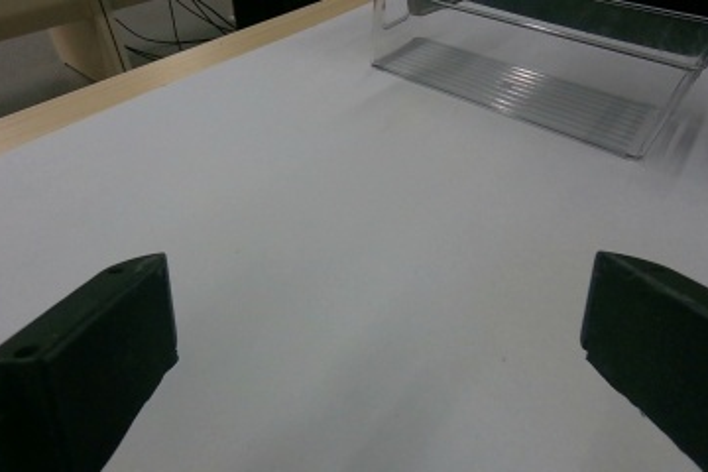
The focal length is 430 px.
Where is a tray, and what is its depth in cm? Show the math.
Location: (559, 59)
Edge pixels: (375, 29), (687, 91)
Size in the image = sqrt((687 - 375)**2 + (91 - 29)**2) = 318 px
Physical size ~ 25.2 cm
Distance from the camera = focal length * physical size / size in the image = 430 * 25.2 / 318 = 34.1 cm
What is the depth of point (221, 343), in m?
0.209
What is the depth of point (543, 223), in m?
0.276
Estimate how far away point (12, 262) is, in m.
0.240
